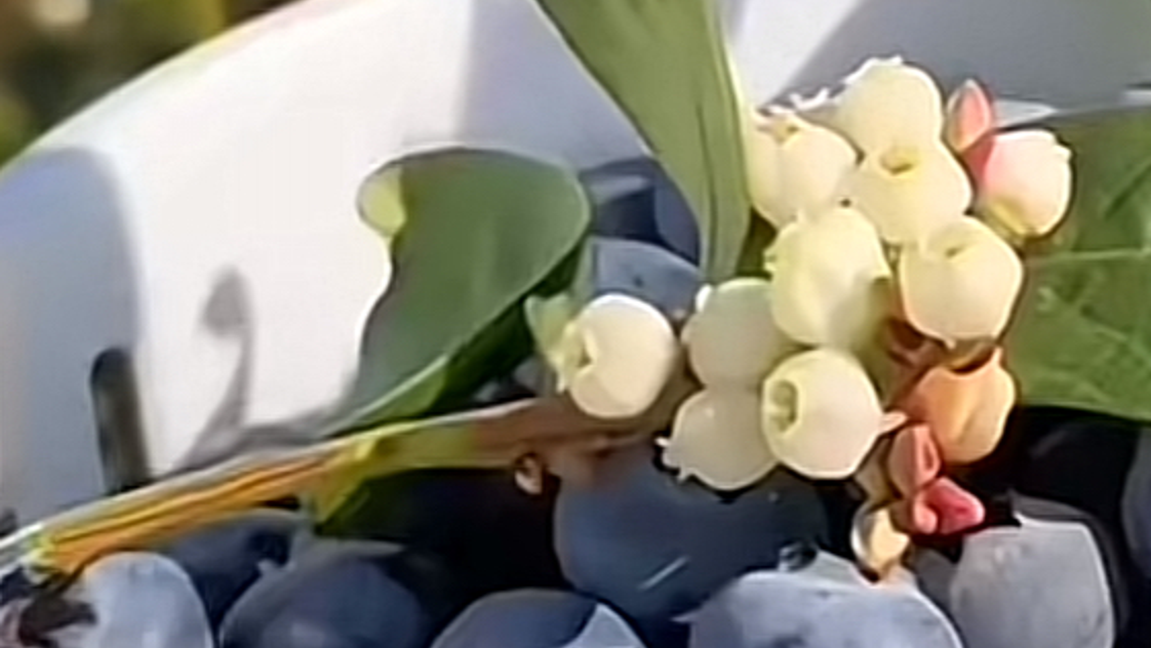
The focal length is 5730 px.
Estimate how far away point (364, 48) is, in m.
0.344
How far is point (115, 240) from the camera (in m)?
0.327
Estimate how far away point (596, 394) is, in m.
0.285
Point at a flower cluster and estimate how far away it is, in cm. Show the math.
Pixel: (842, 308)
Opposite edges: (678, 470), (1033, 126)
Apparent size = sqrt((1033 - 678)**2 + (470 - 126)**2) = 494 px
Real size ~ 2.5 cm
Distance from the camera = focal length * real size / apparent size = 5730 * 2.5 / 494 = 29.0 cm
